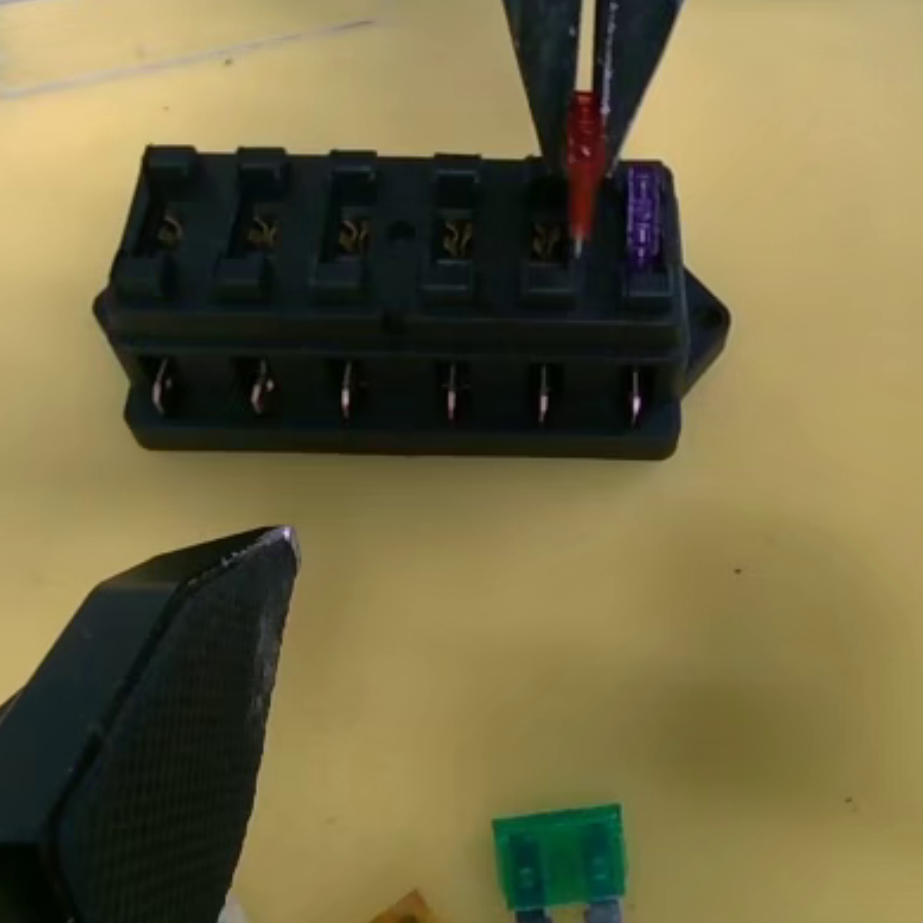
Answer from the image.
### Looking at the picture, what's the actual width of the black fuse box?
4.6 cm

### At what distance from the camera does the black fuse box appear?
13.5 cm

### Length of the black fuse box (longest side)?
9.8 cm

### The green fuse near (558, 855) is how far from the camera?
12.2 cm

